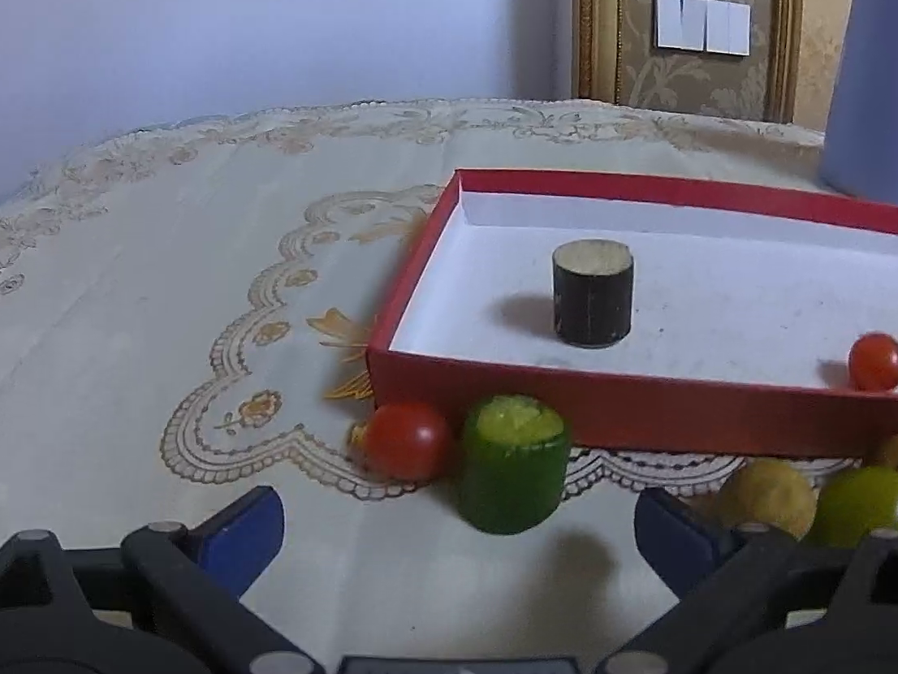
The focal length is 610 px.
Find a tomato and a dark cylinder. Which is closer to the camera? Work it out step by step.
Tomato: at (875, 363), depth ≈ 20.3 cm
Dark cylinder: at (591, 271), depth ≈ 23.0 cm
Compare the depths: 20.3 < 23.0
Closer: tomato
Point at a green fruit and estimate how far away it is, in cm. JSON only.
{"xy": [862, 499], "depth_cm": 14.0}
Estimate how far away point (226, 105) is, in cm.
88.5
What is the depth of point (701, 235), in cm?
33.3
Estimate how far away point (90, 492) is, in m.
0.184
